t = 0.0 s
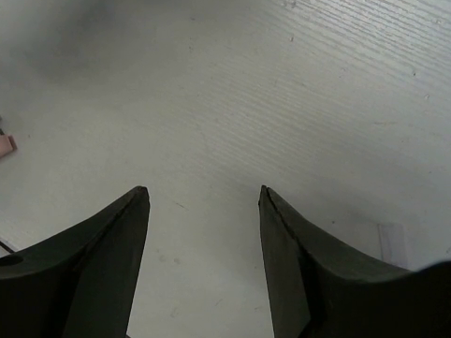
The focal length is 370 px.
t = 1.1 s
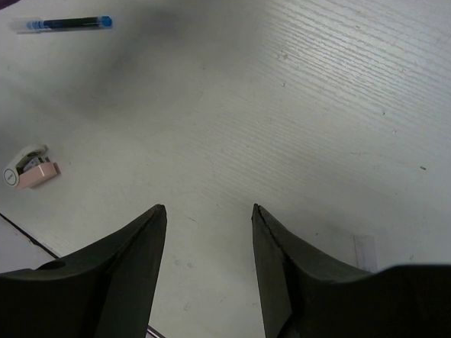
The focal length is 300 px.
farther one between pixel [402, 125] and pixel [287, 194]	pixel [287, 194]
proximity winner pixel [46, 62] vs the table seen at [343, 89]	the table seen at [343, 89]
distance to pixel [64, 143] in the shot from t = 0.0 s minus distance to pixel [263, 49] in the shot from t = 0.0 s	8.1 centimetres
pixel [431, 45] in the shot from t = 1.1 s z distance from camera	21.6 centimetres
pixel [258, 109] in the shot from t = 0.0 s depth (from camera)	27.0 centimetres
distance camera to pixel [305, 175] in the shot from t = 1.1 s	26.2 centimetres
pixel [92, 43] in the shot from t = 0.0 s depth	30.6 centimetres
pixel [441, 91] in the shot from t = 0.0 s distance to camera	22.7 centimetres
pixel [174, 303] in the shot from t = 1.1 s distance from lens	33.5 centimetres
